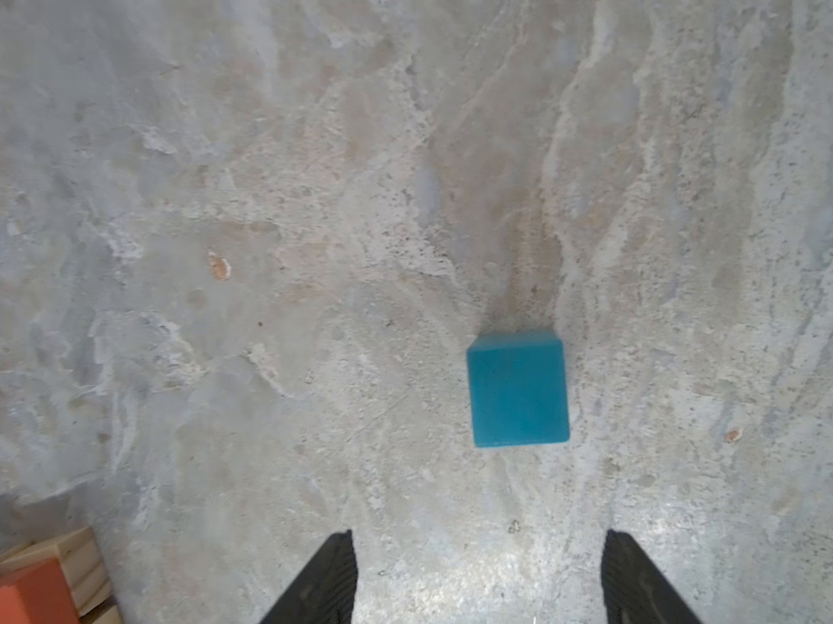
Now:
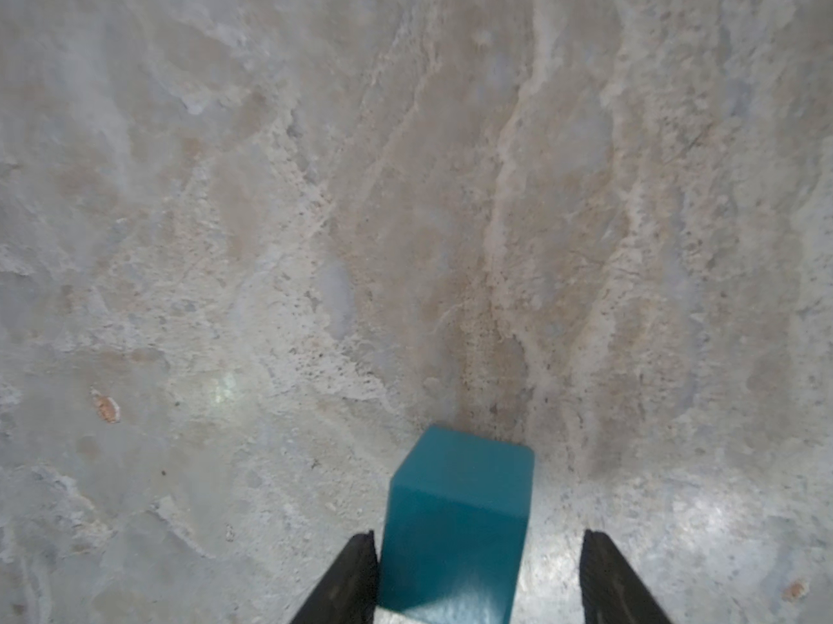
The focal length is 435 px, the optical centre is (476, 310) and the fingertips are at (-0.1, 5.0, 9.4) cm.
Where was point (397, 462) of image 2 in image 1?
[456, 325]
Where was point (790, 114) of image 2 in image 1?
[753, 104]
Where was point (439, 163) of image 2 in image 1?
[516, 107]
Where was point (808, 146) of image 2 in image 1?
[763, 126]
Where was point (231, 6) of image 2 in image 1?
out of view
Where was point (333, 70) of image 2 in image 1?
[447, 31]
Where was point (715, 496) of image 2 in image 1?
[684, 363]
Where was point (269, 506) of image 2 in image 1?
[347, 355]
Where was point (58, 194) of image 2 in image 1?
[210, 93]
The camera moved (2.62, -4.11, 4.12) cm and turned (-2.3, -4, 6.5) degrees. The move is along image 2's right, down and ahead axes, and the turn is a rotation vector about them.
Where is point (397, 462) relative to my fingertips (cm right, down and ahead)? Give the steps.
Match in image 1: (456, 325)
Lens distortion: small
Corrected for the turn = (456, 325) rotated by (2.3, 4, -6.5) degrees = (487, 308)
Disparity in y = 308 - 462 = -154 px
Pixels from centre = 308 - 310 = -2 px
Depth = (focal length · move down - pixels from centre · move ahead) / disparity = (435 · (-4.11) - (-2) · 4.12) / (-154) = (-1787.85 - (-8.24)) / (-154) = -1779.61 / (-154) = 11.6 cm
Right of the camera ≈ -2.1 cm
Down from the camera ≈ 3.8 cm
Offset = (right, down, depth) - fingertips = (-2.1, 3.8, 11.6) - (-0.1, 5.0, 9.4) = (-2.0, -1.2, 2.2) cm
Between the fingers? no
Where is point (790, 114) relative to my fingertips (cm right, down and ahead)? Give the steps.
Match in image 1: (753, 104)
Lens distortion: small, but non-square pixels can throw off triangulation
Depth ≈ 9.5 cm
Right of the camera ≈ 6.9 cm
Down from the camera ≈ -4.0 cm
Offset = (right, down, depth) - fingertips = (6.9, -4.0, 9.5) - (-0.1, 5.0, 9.4) = (7.0, -9.0, 0.1) cm
Between the fingers? no
